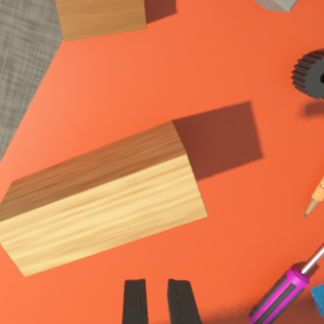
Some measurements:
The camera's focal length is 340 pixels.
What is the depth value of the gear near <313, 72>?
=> Approx. 8.6 in.
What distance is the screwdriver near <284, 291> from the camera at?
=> Approx. 12.1 in.
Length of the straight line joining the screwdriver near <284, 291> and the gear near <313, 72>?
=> Approx. 7.5 in.
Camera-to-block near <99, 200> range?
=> Approx. 7.7 in.
